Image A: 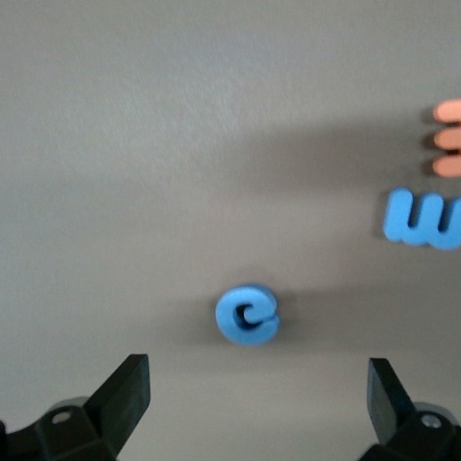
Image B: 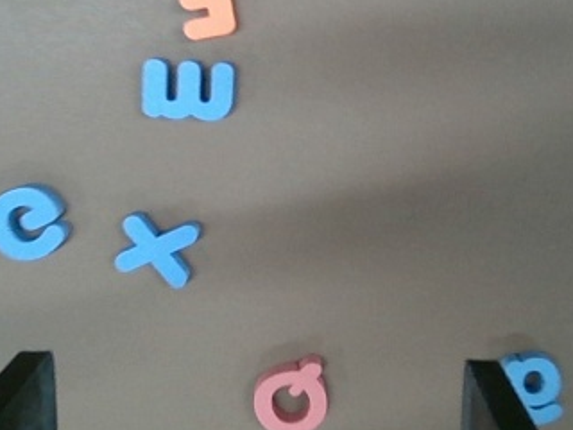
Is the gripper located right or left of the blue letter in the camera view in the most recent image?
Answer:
right
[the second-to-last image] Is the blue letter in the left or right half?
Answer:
right
